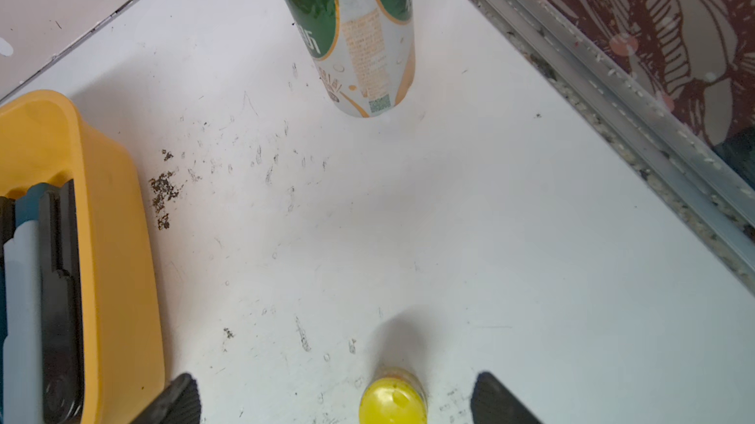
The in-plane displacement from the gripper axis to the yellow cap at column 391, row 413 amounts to 2.6 cm to the right and 6.9 cm down.
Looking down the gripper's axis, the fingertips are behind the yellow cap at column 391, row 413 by 3.8 cm.
